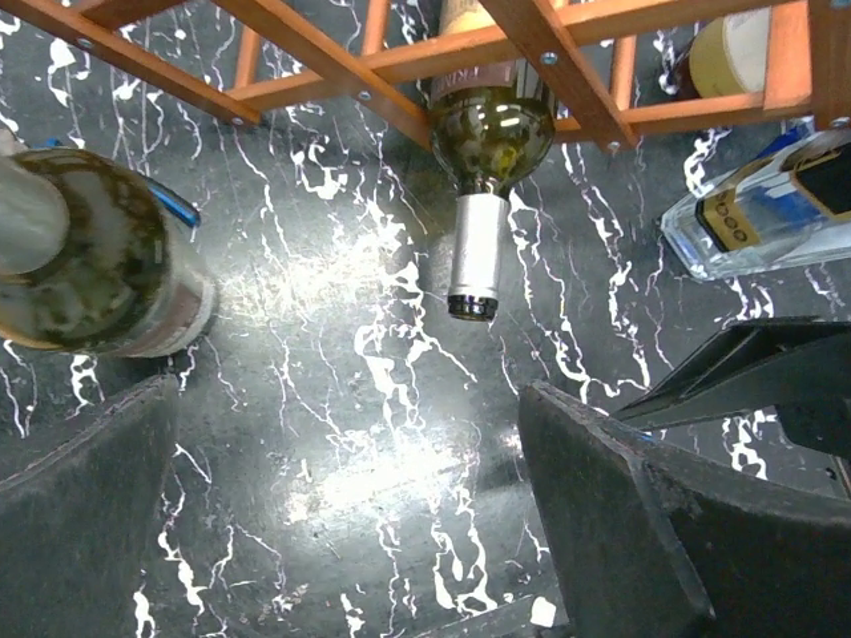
In which direction and by how much should the end effector translate sideways to align with the dark wine bottle at (487, 133)? Round it.
0.07 metres right
Can you tell me the distance from the gripper's fingers to the brown lattice wine rack at (335, 61)? Round it.
0.21 metres
What forward advance puts the fingertips level with the dark wine bottle at (487, 133)? Round it.
0.20 metres
